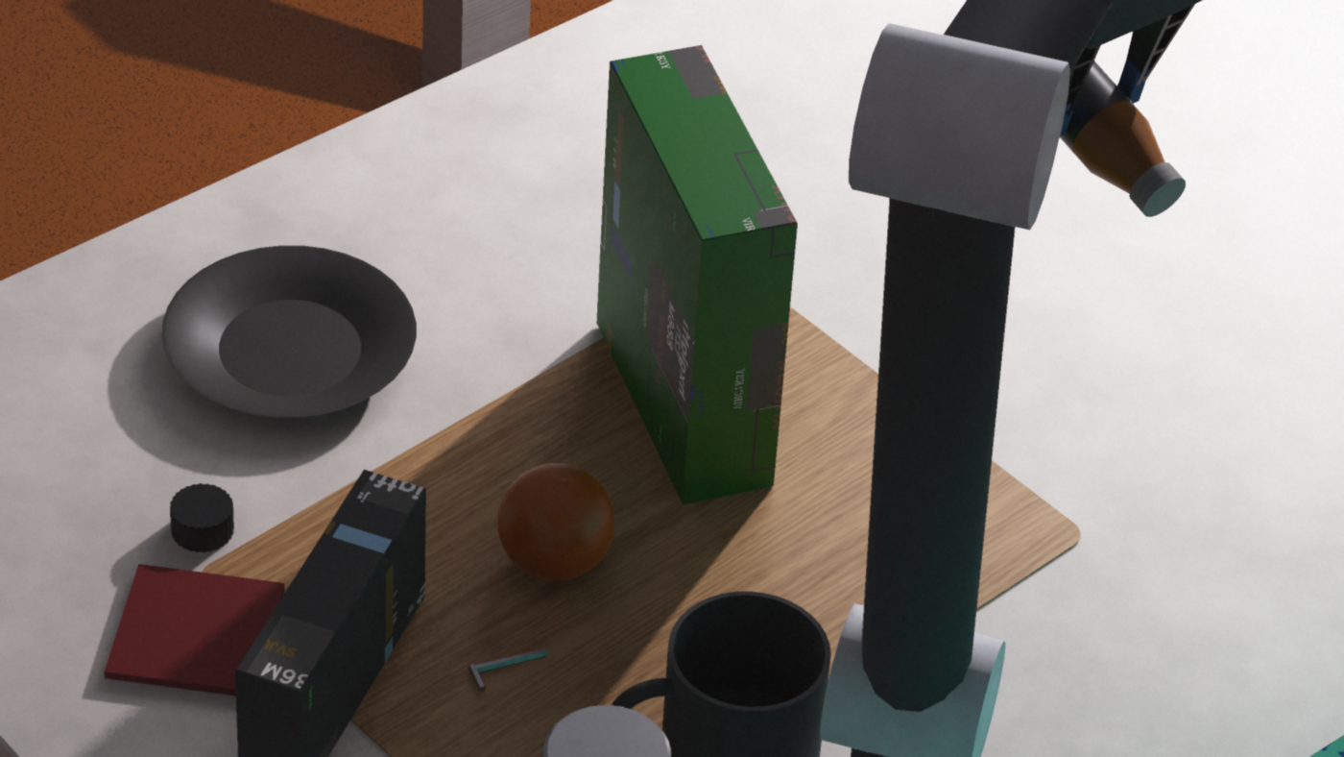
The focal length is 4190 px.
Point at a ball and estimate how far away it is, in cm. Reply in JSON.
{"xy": [556, 522], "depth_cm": 234.1}
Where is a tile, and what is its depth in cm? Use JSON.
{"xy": [189, 628], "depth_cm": 233.9}
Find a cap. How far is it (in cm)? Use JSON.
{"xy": [202, 518], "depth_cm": 238.4}
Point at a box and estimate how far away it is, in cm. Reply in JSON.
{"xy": [334, 623], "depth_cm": 223.4}
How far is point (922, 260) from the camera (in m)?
1.839
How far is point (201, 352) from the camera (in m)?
2.499
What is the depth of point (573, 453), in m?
2.463
